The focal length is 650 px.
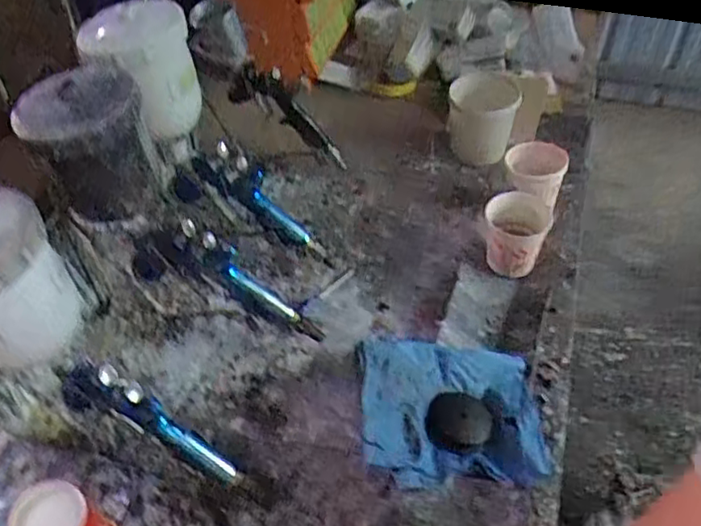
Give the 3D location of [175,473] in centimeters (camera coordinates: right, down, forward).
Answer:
(-16.6, 19.9, 60.2)

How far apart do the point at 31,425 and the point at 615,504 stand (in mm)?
1091

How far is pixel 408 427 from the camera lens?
57.6 centimetres

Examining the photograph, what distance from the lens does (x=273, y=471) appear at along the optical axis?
23.35 inches

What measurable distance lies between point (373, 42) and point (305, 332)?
0.584 metres

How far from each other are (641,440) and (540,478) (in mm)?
1123

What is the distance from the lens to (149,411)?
1.707 ft

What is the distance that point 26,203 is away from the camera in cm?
42.9

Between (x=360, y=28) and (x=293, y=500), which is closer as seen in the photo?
(x=293, y=500)

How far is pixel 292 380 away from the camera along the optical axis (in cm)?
66.8

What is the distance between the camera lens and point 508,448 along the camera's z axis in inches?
23.75

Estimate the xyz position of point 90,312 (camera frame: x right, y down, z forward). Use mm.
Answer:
(-289, 55, 701)

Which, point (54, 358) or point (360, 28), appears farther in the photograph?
point (360, 28)

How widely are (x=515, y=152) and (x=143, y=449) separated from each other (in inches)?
20.17

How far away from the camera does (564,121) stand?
0.990m

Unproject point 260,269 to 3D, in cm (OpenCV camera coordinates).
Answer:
(-10.8, 0.7, 76.5)

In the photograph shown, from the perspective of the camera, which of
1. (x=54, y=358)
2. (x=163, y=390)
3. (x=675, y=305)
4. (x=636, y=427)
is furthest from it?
(x=636, y=427)

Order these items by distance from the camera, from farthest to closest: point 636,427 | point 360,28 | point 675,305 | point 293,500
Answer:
point 636,427 > point 360,28 > point 675,305 > point 293,500

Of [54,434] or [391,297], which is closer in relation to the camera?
[54,434]

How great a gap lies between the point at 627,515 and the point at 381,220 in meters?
0.833

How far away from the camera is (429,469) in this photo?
56.2 cm

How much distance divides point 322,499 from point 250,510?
0.223ft

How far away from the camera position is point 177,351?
0.681 metres
